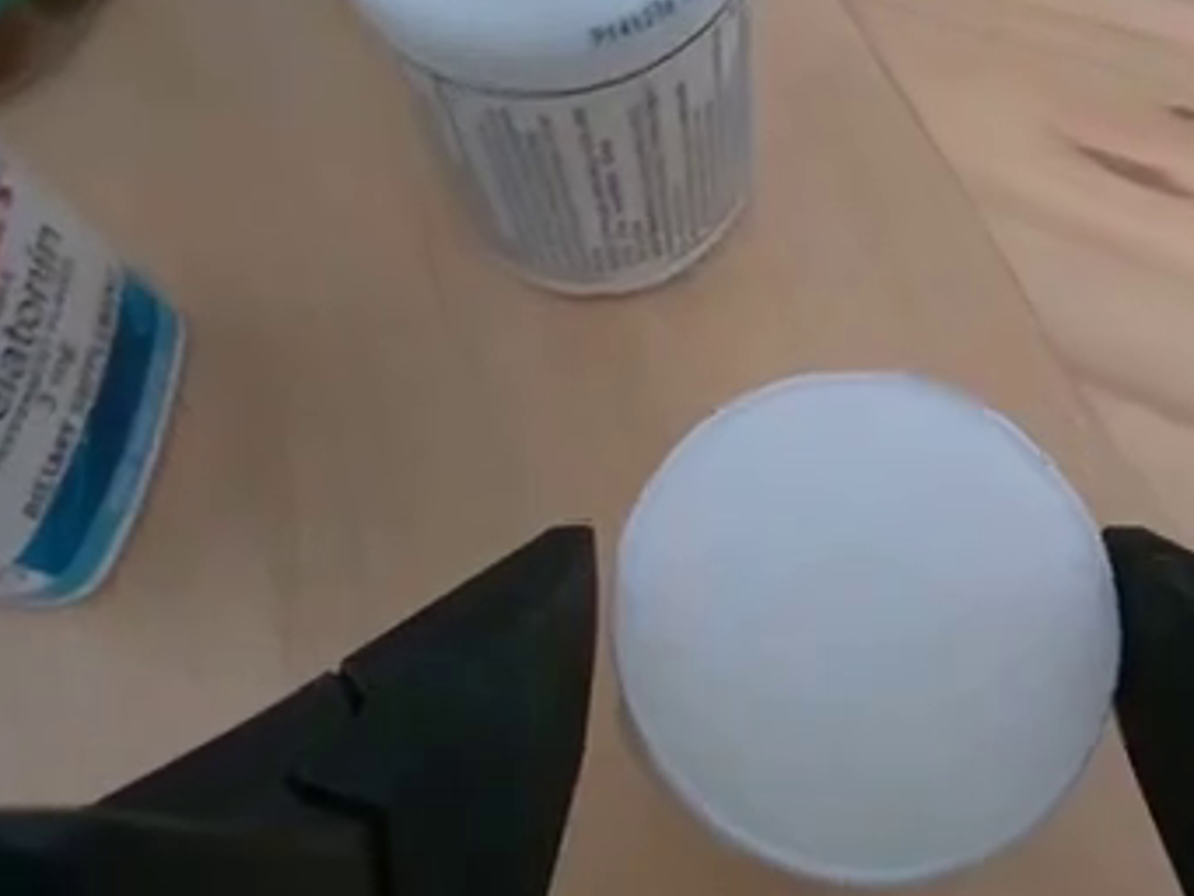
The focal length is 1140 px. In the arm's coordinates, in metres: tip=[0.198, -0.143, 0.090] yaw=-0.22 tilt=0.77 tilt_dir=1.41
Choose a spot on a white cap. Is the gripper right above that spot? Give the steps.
White cap: at (866, 610)
Where the gripper would land: (859, 571)
Gap right in the picture ≈ 0.000 m
Gap up in the picture ≈ -0.006 m
Picture right, in the arm's axes = (cos(yaw), sin(yaw)) = (cos(-0.22), sin(-0.22)) = (0.976, -0.218)
Picture up, in the arm's axes = (-sin(yaw), cos(yaw)) = (0.218, 0.976)
Move = gap right × picture right + gap up × picture up = 0.000 × (0.976, -0.218) + (-0.006) × (0.218, 0.976) = (-0.001, -0.006) m
Target = tip + move = (0.198, -0.143) + (-0.001, -0.006) = (0.197, -0.149) m
Length of the move = √((-0.001)² + (-0.006)²) = 0.006 m
Lined up (within 0.02 m)? 0.006 < 0.02, so yes
